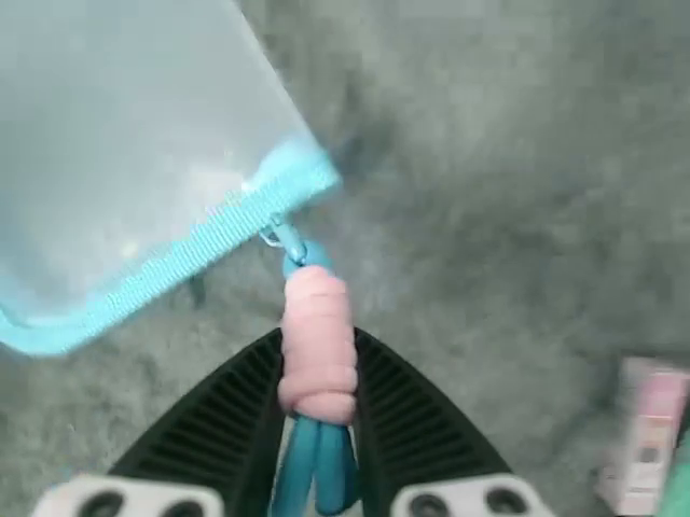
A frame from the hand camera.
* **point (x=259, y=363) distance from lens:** 11 centimetres
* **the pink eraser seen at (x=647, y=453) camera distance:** 19 centimetres
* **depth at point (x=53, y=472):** 20 centimetres
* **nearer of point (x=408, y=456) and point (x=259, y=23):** point (x=408, y=456)
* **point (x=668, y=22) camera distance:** 17 centimetres
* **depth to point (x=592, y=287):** 19 centimetres
